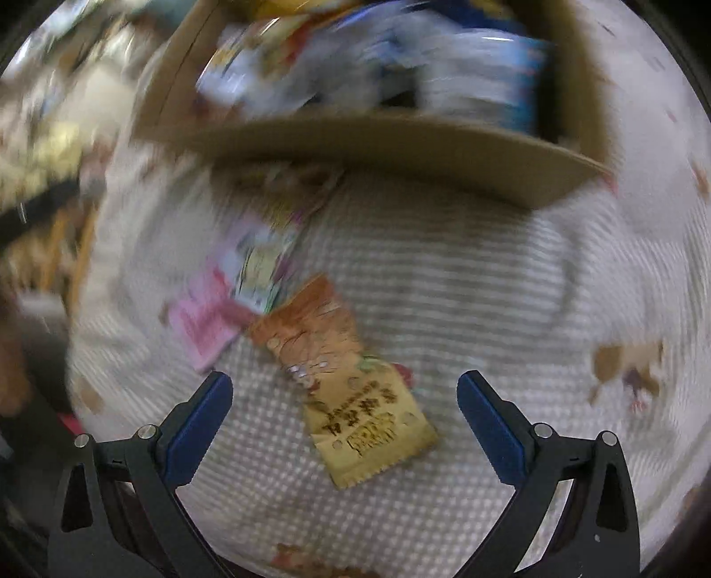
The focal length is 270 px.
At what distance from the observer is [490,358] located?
119 mm

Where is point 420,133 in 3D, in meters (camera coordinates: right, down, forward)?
(0.028, -0.061, 0.086)

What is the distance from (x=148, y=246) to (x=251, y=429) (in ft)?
0.611

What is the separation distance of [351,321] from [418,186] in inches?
3.40

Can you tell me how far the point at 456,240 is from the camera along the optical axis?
134mm

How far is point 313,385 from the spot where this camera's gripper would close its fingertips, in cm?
2.0

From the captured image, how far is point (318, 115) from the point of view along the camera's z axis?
0.291ft

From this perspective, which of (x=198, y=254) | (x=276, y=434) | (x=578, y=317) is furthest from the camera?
(x=198, y=254)

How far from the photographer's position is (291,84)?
0.378ft

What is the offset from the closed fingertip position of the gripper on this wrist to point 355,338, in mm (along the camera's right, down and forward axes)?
(4, -15, 5)

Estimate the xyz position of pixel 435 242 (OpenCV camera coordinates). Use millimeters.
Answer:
(48, -28, 137)

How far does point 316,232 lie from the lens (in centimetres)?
15.7

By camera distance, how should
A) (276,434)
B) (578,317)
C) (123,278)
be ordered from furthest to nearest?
(123,278) > (276,434) > (578,317)

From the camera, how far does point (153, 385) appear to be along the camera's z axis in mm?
172

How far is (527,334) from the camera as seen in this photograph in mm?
115

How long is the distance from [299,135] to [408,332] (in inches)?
4.43

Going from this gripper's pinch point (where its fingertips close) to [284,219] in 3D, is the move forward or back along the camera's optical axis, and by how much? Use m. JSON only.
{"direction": "forward", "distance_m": 0.033}

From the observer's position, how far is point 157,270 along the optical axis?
0.628 ft

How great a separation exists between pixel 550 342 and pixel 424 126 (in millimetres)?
117

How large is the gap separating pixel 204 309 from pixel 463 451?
181 mm

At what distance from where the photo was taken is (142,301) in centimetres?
19.1

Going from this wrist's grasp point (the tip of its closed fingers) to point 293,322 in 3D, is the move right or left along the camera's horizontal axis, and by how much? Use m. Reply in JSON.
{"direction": "left", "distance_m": 0.028}

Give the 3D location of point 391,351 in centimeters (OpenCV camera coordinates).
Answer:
(2.3, 2.8, 13.4)

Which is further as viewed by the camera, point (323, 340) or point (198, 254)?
point (198, 254)

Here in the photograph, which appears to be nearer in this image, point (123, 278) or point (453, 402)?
point (453, 402)

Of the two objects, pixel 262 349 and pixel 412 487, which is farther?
pixel 262 349

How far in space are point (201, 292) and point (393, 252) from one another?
13.3 cm
